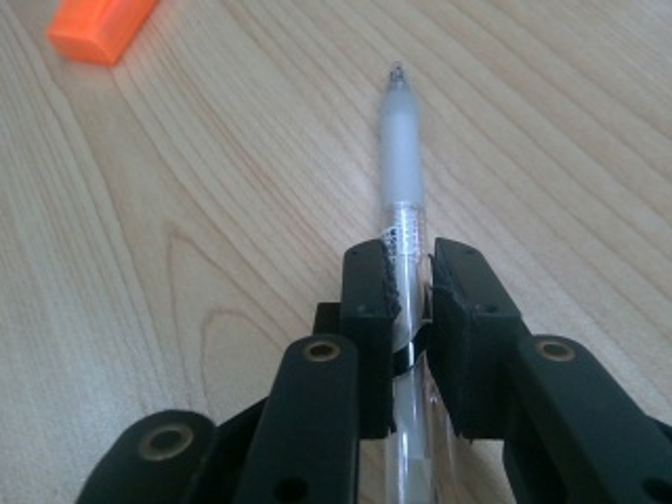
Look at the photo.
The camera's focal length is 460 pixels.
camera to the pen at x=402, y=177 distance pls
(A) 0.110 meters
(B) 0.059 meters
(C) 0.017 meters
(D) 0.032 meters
(A) 0.110 meters

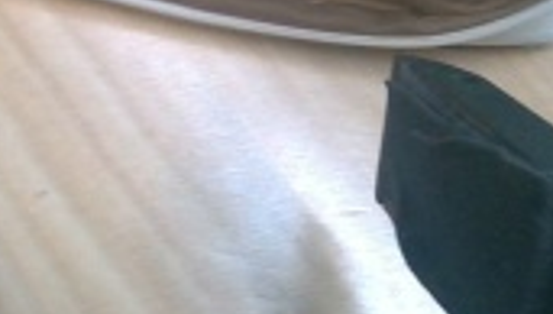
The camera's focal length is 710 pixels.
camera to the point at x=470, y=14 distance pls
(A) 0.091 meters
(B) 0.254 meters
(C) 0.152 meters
(C) 0.152 meters

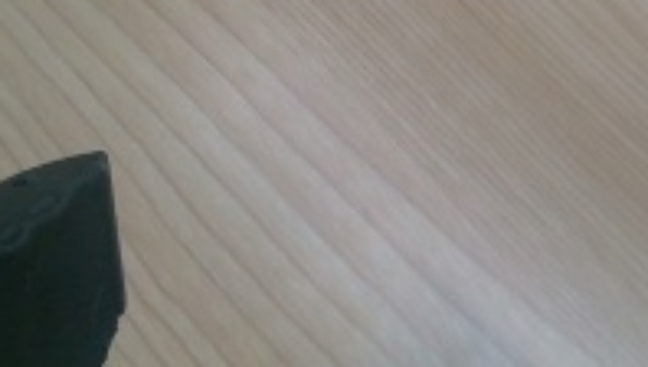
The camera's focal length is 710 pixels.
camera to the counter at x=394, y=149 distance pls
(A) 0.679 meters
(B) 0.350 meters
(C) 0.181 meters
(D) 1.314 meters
(C) 0.181 meters

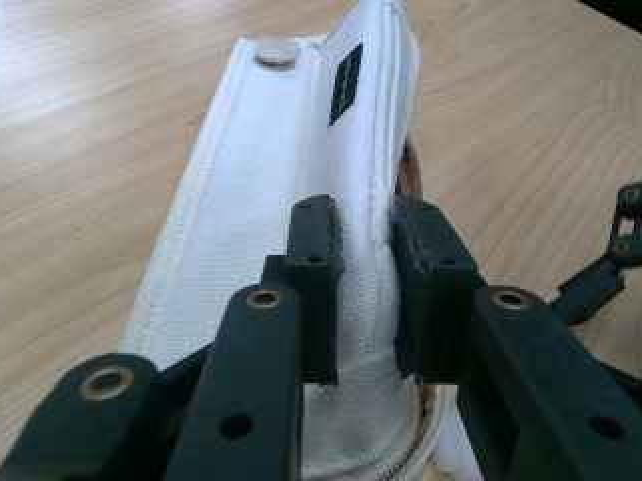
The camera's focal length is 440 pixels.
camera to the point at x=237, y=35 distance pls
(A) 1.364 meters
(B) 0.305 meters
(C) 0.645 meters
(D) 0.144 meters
(B) 0.305 meters

